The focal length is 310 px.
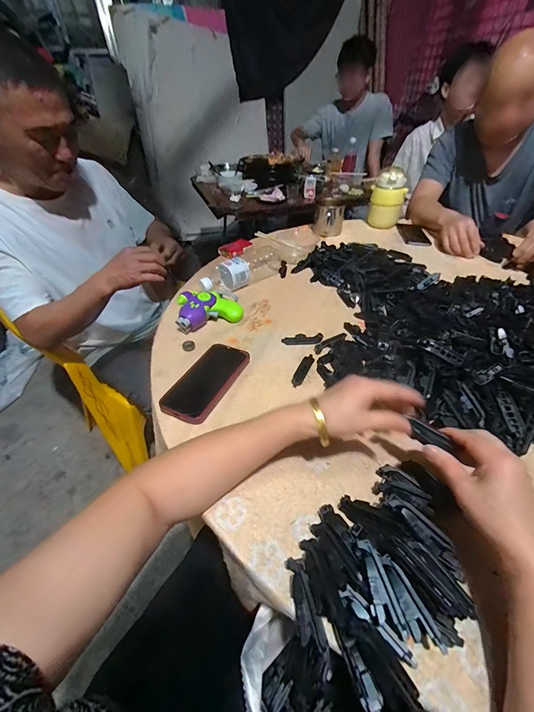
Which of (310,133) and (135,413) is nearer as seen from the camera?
(135,413)

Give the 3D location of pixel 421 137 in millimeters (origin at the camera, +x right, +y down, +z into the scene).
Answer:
(749, -1062, 1491)

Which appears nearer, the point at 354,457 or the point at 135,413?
the point at 354,457

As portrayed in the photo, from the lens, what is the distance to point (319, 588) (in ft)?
0.934

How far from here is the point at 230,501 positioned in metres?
0.359

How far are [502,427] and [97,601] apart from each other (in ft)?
1.551

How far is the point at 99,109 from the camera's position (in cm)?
214.7

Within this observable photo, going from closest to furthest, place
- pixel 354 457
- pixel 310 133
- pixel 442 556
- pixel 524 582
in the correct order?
pixel 524 582 → pixel 442 556 → pixel 354 457 → pixel 310 133

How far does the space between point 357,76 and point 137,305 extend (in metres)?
1.672

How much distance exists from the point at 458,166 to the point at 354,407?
41.98 inches

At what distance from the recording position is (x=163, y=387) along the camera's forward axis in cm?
47.9

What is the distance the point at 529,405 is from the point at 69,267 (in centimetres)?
105.9

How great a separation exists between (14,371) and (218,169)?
4.739 ft

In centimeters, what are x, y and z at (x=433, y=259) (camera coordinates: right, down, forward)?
(42.9, -24.9, 78.9)

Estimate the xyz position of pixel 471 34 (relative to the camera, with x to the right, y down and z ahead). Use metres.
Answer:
(1.147, -1.797, 1.716)

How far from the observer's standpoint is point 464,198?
1.017m

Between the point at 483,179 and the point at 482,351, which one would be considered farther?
the point at 483,179

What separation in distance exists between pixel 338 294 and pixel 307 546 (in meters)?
0.509

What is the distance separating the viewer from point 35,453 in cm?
118.6

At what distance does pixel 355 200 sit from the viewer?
5.099 ft

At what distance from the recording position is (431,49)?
1938 mm

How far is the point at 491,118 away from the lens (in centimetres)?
84.3

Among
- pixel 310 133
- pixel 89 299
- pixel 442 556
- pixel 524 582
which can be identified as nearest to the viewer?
pixel 524 582
